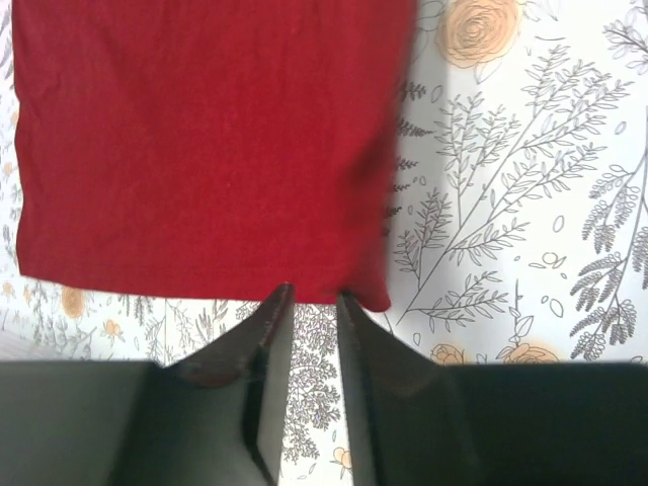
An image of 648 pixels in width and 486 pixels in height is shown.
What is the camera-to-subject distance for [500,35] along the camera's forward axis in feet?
0.633

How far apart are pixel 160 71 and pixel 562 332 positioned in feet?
1.060

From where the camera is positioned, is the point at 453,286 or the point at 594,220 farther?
the point at 453,286

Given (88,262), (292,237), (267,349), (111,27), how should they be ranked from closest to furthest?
(267,349) → (292,237) → (111,27) → (88,262)

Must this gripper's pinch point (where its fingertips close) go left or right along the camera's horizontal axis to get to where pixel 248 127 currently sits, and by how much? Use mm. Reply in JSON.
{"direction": "left", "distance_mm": 44}

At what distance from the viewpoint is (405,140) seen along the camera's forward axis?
0.219m

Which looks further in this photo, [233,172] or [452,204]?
[233,172]

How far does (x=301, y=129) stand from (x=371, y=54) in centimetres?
5.9

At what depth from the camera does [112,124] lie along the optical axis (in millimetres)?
344

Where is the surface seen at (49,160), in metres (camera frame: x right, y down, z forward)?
(-0.271, -0.088, 0.399)

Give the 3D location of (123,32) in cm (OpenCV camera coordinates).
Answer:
(-16.4, -18.1, 33.3)

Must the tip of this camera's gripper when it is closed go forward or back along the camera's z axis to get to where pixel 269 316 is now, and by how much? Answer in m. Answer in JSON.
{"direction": "back", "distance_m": 0.040}

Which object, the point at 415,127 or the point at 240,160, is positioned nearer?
the point at 415,127

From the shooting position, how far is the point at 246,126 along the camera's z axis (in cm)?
26.9

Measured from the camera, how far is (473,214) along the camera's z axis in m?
0.203

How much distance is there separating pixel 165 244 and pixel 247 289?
0.291 ft

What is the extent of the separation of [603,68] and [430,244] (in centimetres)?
10.9

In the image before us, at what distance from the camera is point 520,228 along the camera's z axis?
0.630 ft

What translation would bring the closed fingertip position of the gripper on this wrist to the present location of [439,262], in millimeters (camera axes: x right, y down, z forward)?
(68, -9, 62)

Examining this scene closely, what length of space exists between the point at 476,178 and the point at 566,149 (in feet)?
0.134

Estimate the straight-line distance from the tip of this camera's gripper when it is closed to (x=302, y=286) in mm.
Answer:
104

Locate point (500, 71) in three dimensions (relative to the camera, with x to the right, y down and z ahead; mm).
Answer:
(91, -86, 194)

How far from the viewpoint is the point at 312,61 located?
24.2cm

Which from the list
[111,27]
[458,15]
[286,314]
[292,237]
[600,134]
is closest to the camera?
[286,314]

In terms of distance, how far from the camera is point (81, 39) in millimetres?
364

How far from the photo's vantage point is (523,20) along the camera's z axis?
18.8cm

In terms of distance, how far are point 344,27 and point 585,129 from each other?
13.9cm
